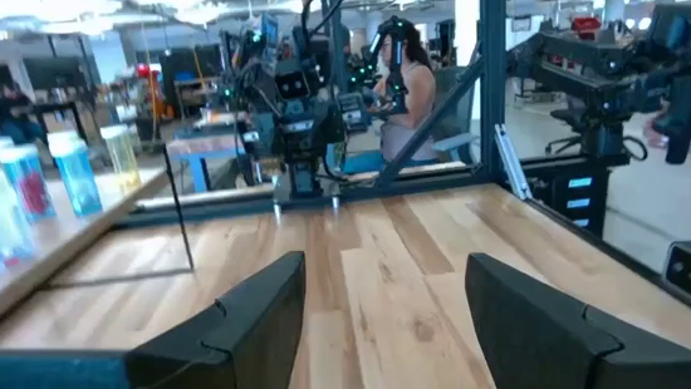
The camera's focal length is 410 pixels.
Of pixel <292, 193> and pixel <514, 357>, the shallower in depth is pixel <514, 357>.
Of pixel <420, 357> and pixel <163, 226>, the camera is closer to pixel <420, 357>.
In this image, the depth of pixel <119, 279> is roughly 22.1 inches.
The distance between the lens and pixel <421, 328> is 15.3 inches.
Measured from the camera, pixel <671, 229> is 89.2 inches away.
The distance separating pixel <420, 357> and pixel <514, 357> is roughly 11.5 inches.
